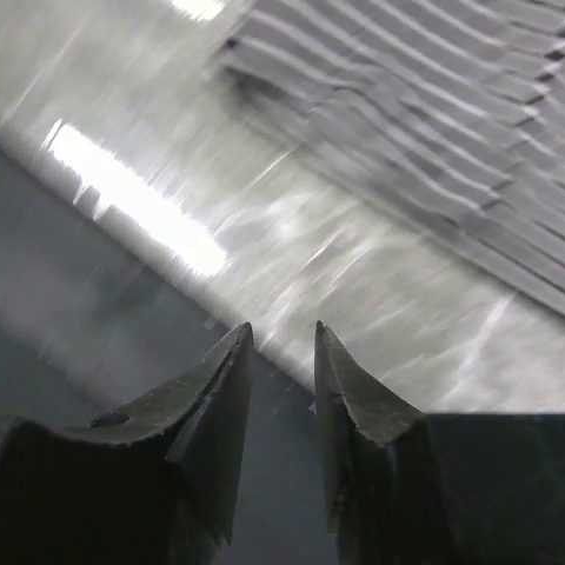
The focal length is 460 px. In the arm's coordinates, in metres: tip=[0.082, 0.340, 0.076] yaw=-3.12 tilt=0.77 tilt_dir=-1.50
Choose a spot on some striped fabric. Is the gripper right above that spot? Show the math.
Striped fabric: at (503, 123)
Going straight down, the gripper lands at: (295, 304)
Error right in the picture ≈ 0.092 m
Error up in the picture ≈ 0.082 m
Picture right, in the arm's axes = (cos(yaw), sin(yaw)) = (cos(-3.12), sin(-3.12)) = (-1.000, -0.022)
Picture up, in the arm's axes = (-sin(yaw), cos(yaw)) = (0.022, -1.000)
Move = error right × picture right + error up × picture up = 0.092 × (-1.000, -0.022) + 0.082 × (0.022, -1.000) = (-0.090, -0.084) m
Target = tip + move = (0.082, 0.340) + (-0.090, -0.084) = (-0.008, 0.256) m
Length of the move = √((-0.090)² + (-0.084)²) = 0.123 m
Lined up (within 0.02 m)? 0.123 ≥ 0.02, so no
